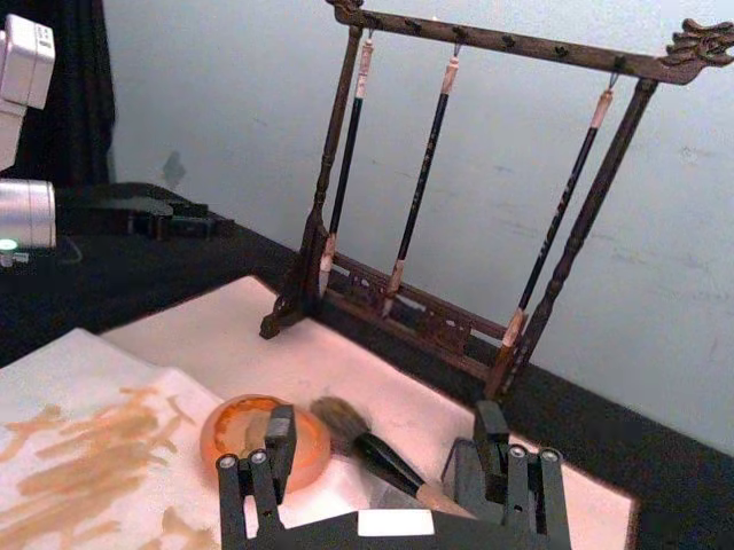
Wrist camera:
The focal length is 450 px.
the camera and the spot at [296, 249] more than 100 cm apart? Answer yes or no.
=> no
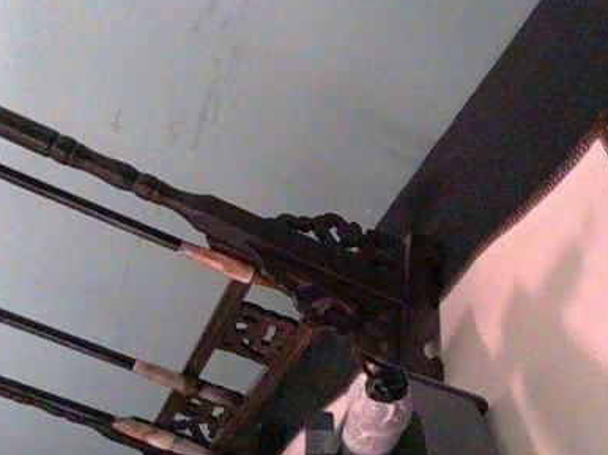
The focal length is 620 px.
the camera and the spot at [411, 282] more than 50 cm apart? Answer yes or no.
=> no
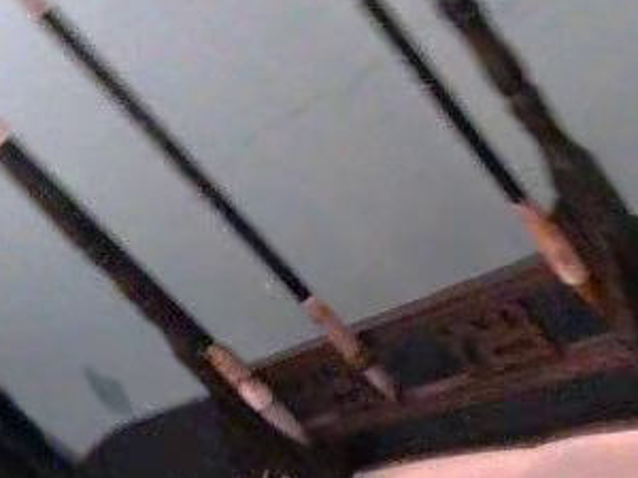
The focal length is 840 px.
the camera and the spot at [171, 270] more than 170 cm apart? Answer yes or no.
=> no
